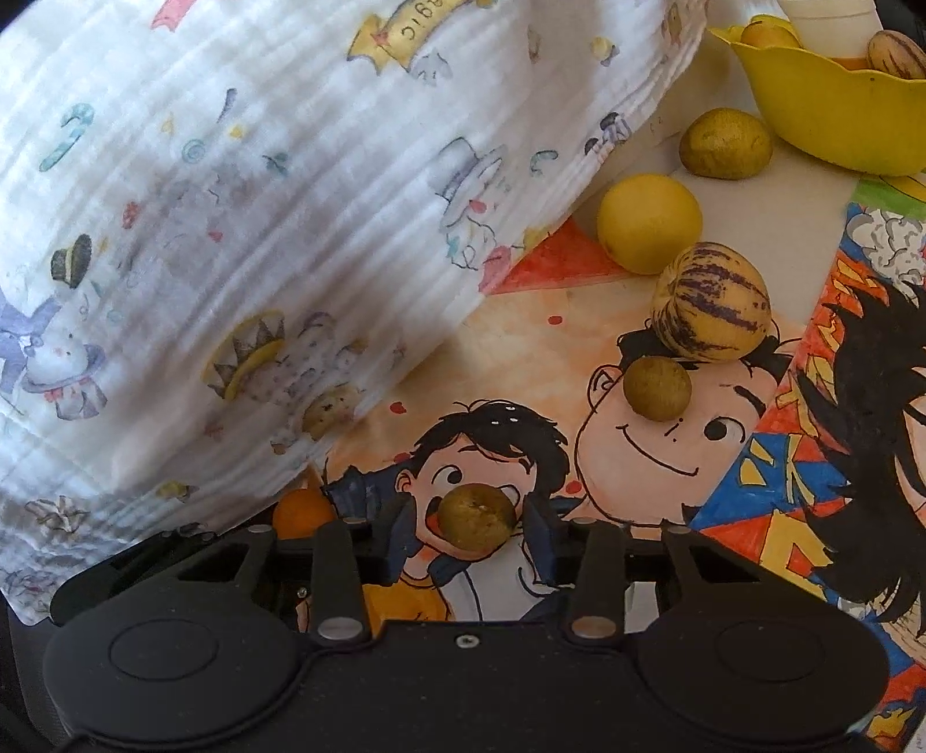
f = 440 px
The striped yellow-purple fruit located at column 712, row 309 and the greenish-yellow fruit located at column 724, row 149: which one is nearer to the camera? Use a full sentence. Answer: Of the two, the striped yellow-purple fruit located at column 712, row 309 and the greenish-yellow fruit located at column 724, row 149, the one nearest the camera is the striped yellow-purple fruit.
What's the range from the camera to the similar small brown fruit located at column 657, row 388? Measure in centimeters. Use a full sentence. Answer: The camera sees the similar small brown fruit located at column 657, row 388 at a depth of 15.6 centimeters.
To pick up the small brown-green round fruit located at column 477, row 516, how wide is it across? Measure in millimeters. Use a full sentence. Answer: Width-wise, the small brown-green round fruit located at column 477, row 516 comes in at 28 millimeters.
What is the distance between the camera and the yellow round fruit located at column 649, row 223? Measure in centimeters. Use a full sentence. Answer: The depth of the yellow round fruit located at column 649, row 223 is 18.4 centimeters.
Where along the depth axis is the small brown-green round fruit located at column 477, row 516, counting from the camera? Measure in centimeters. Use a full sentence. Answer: From where the picture was taken, the small brown-green round fruit located at column 477, row 516 is about 15.2 centimeters away.
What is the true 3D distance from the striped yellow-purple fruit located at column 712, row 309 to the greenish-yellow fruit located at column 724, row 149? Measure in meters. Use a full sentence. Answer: Between the striped yellow-purple fruit located at column 712, row 309 and the greenish-yellow fruit located at column 724, row 149, the distance is 0.170 meters.
